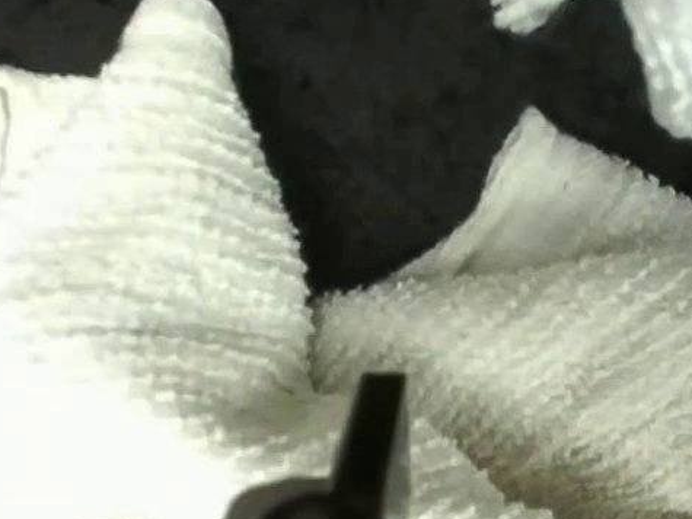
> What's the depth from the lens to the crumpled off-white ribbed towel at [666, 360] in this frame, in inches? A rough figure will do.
The camera is 8 inches from the crumpled off-white ribbed towel at [666, 360].
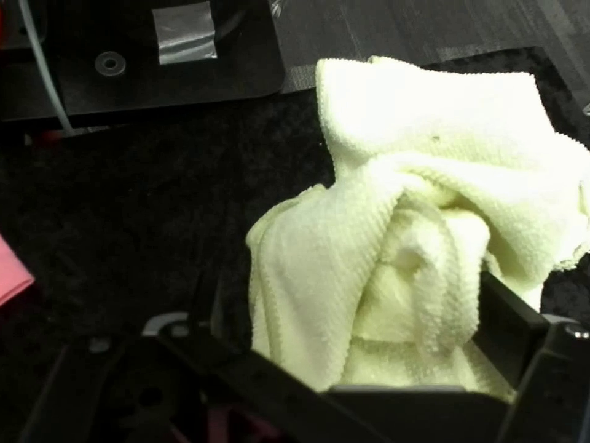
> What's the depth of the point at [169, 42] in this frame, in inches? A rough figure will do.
The camera is 10 inches from the point at [169, 42].
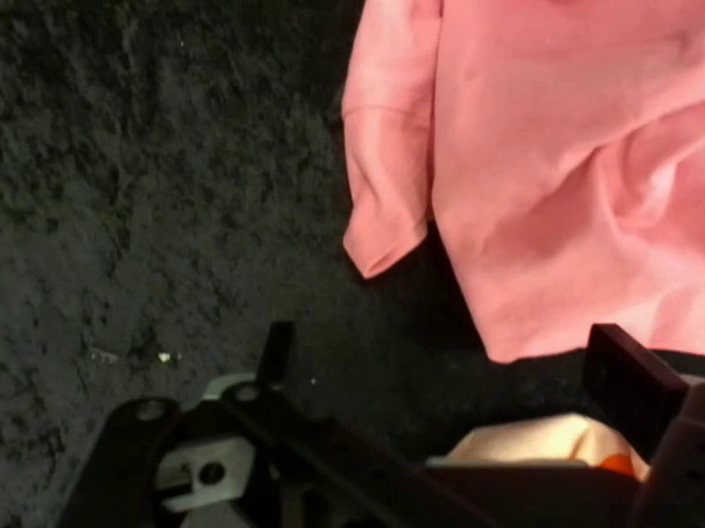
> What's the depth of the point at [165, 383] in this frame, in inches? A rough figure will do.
The camera is 11 inches from the point at [165, 383].
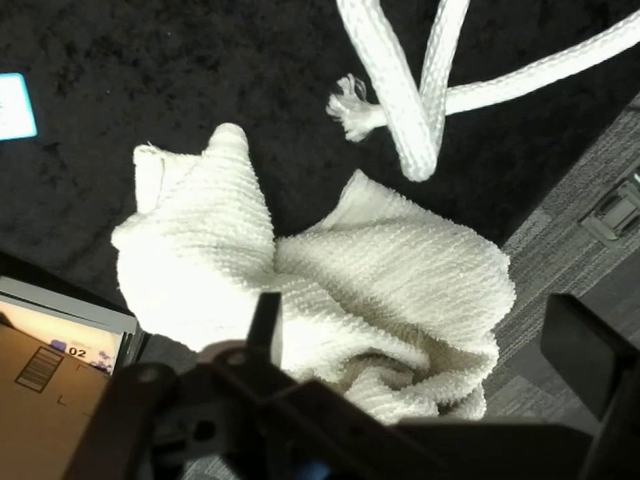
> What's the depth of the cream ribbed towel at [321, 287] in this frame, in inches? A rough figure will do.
The camera is 11 inches from the cream ribbed towel at [321, 287].
